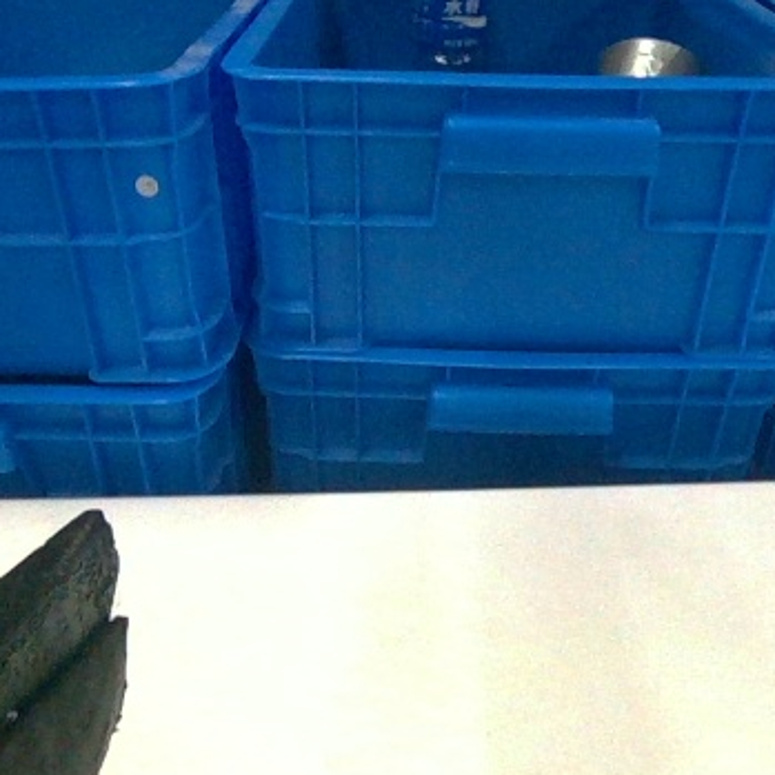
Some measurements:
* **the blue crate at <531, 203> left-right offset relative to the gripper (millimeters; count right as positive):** 53
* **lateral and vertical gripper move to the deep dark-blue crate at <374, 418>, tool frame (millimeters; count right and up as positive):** (-29, -246)
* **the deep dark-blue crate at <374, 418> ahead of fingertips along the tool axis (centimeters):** 34.6
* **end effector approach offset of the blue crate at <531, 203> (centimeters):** 34.3
